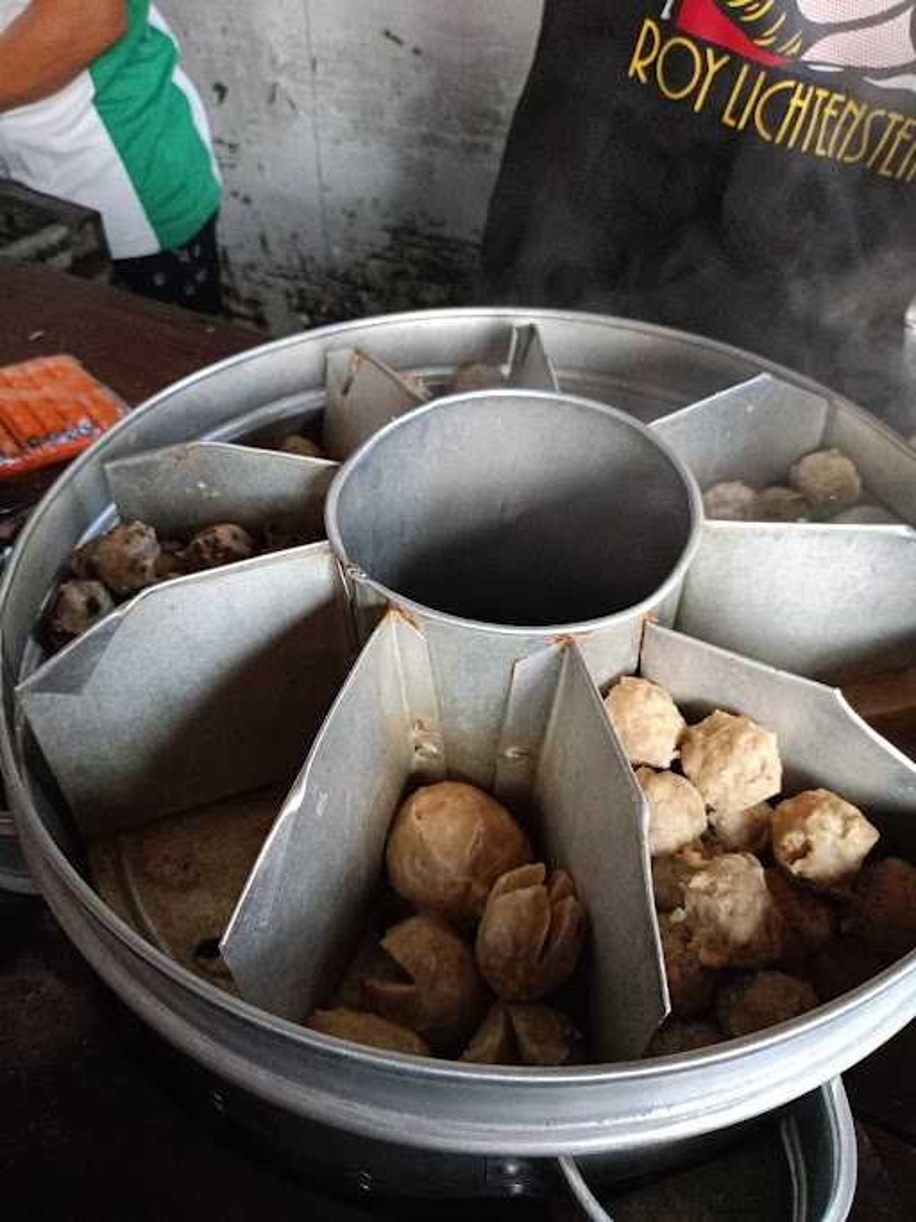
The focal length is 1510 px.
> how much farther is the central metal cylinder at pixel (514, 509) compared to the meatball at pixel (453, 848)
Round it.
Just about 13 centimetres.
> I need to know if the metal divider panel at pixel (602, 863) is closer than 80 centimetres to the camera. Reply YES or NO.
YES
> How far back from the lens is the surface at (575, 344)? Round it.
Estimated at 78 centimetres.
